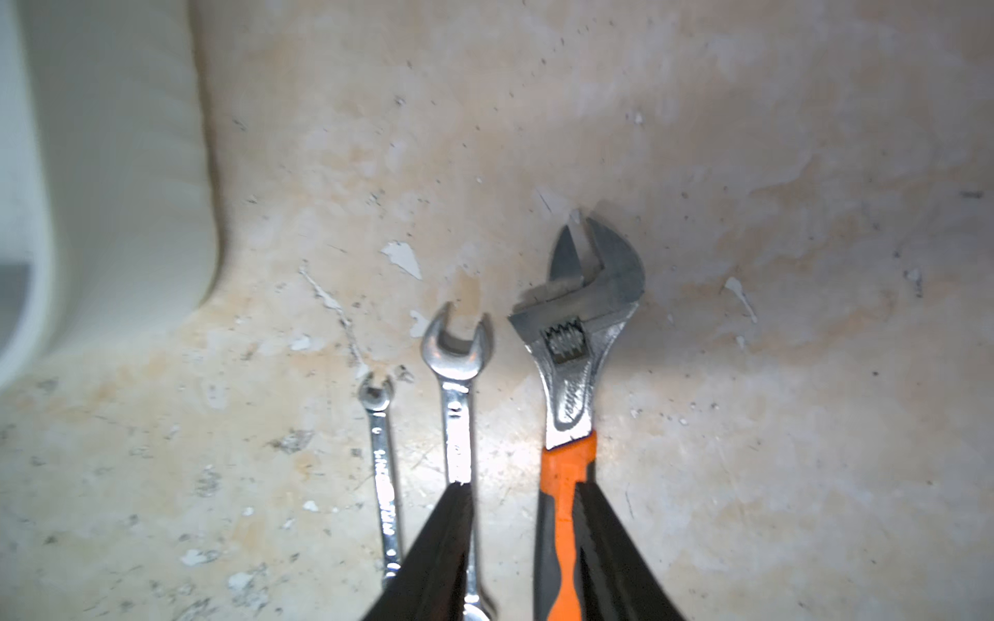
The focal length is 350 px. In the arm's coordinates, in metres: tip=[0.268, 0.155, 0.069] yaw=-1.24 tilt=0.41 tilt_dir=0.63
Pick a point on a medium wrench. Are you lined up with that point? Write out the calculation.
Medium wrench: at (457, 408)
Going straight down, the gripper lands at: (520, 416)
Error right in the image ≈ -0.027 m
Error up in the image ≈ 0.003 m
Image right, in the arm's axes = (cos(yaw), sin(yaw)) = (cos(-1.24), sin(-1.24)) = (0.325, -0.946)
Image up, in the arm's axes = (-sin(yaw), cos(yaw)) = (0.946, 0.325)
Move = error right × image right + error up × image up = -0.027 × (0.325, -0.946) + 0.003 × (0.946, 0.325) = (-0.006, 0.027) m
Target = tip + move = (0.268, 0.155) + (-0.006, 0.027) = (0.262, 0.182) m
Length of the move = √((-0.006)² + 0.027²) = 0.028 m
Lined up (within 0.02 m)? 0.028 ≥ 0.02, so no
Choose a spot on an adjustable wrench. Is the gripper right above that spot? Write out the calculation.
Adjustable wrench: at (581, 343)
Going straight down, the gripper lands at: (520, 416)
Error right in the image ≈ 0.026 m
Error up in the image ≈ 0.032 m
Image right, in the arm's axes = (cos(yaw), sin(yaw)) = (cos(-1.24), sin(-1.24)) = (0.325, -0.946)
Image up, in the arm's axes = (-sin(yaw), cos(yaw)) = (0.946, 0.325)
Move = error right × image right + error up × image up = 0.026 × (0.325, -0.946) + 0.032 × (0.946, 0.325) = (0.039, -0.014) m
Target = tip + move = (0.268, 0.155) + (0.039, -0.014) = (0.307, 0.141) m
Length of the move = √(0.039² + (-0.014)²) = 0.041 m
Lined up (within 0.02 m)? 0.041 ≥ 0.02, so no
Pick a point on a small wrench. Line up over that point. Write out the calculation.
Small wrench: at (383, 458)
Going straight down, the gripper lands at: (520, 416)
Error right in the image ≈ -0.064 m
Error up in the image ≈ -0.021 m
Image right, in the arm's axes = (cos(yaw), sin(yaw)) = (cos(-1.24), sin(-1.24)) = (0.325, -0.946)
Image up, in the arm's axes = (-sin(yaw), cos(yaw)) = (0.946, 0.325)
Move = error right × image right + error up × image up = -0.064 × (0.325, -0.946) + (-0.021) × (0.946, 0.325) = (-0.041, 0.054) m
Target = tip + move = (0.268, 0.155) + (-0.041, 0.054) = (0.227, 0.209) m
Length of the move = √((-0.041)² + 0.054²) = 0.068 m
Lined up already (within 0.02 m)? 0.068 ≥ 0.02, so no
